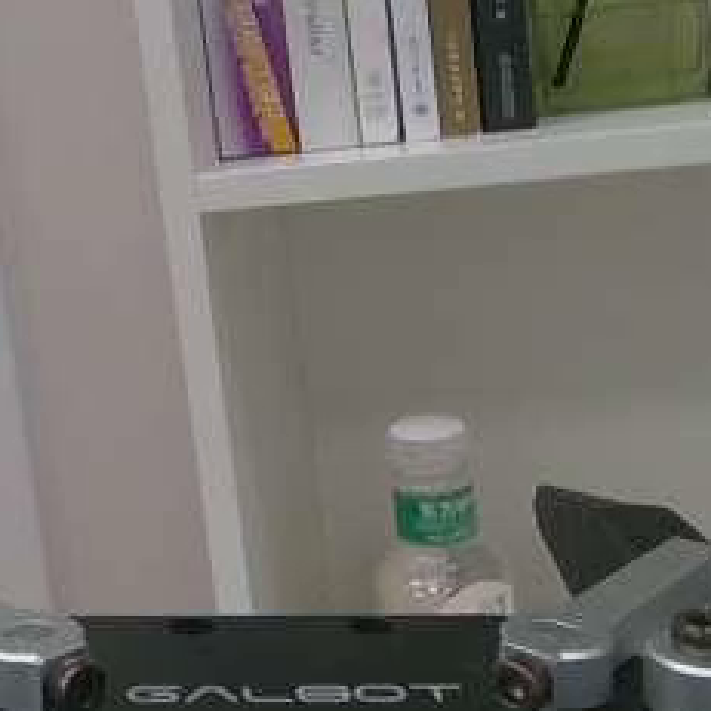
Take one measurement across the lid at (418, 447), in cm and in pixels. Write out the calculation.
Actual size ≈ 3.8 cm
Opposite edges: (389, 447), (466, 447)
Apparent size = 466 − 389 = 77 px
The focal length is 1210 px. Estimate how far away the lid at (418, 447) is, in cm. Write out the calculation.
Depth = focal length × actual size / apparent size = 1210 × 3.8 / 77 = 59.7 cm
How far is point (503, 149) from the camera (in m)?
0.549
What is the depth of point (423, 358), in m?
0.821
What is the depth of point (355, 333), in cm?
82.9
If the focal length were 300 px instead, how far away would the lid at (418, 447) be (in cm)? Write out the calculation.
Depth = focal length × actual size / apparent size = 300 × 3.8 / 77 = 14.8 cm
